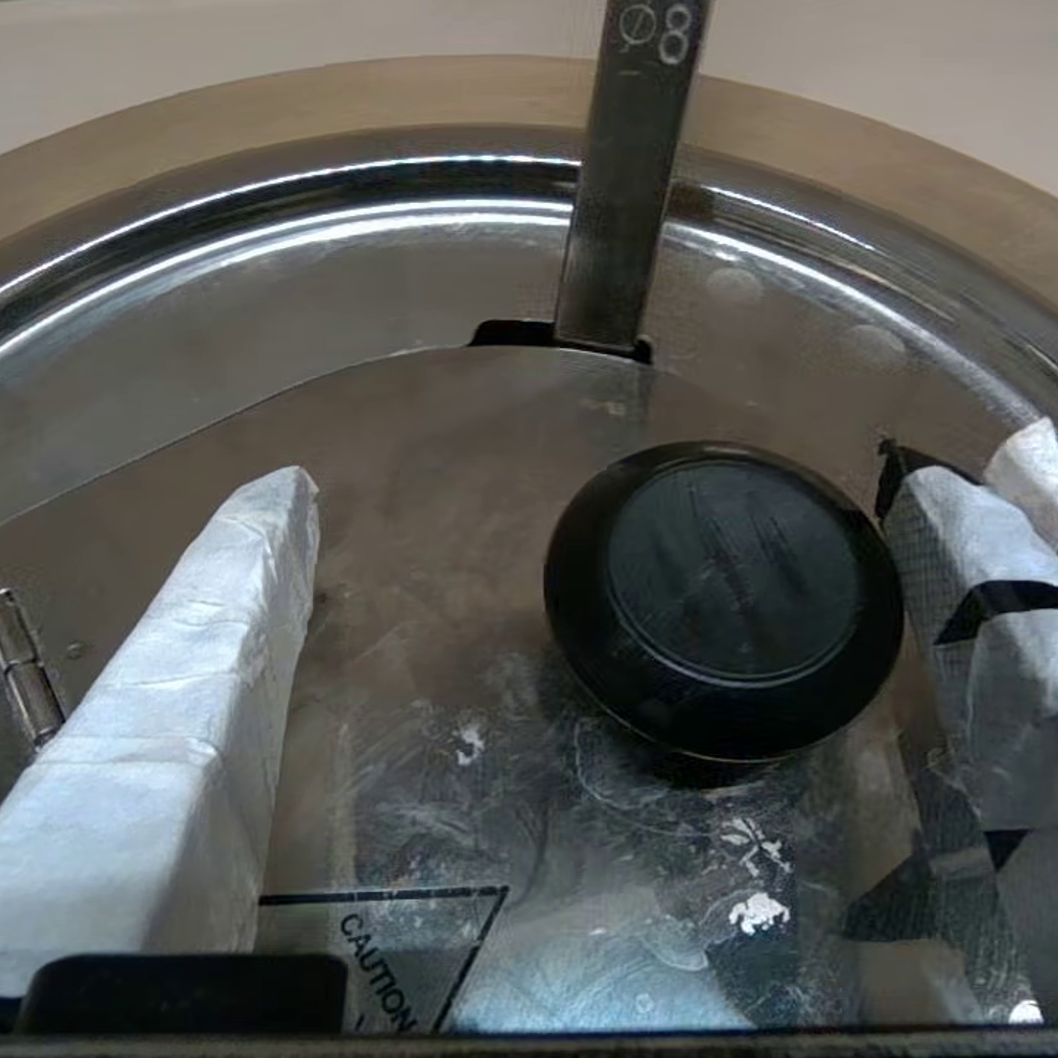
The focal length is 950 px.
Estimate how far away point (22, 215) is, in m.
0.167
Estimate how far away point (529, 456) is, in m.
0.151
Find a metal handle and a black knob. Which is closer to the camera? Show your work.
Metal handle: at (647, 159), depth ~ 14.5 cm
Black knob: at (725, 614), depth ~ 11.4 cm
Comparison: 11.4 < 14.5
Closer: black knob
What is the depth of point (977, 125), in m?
0.199
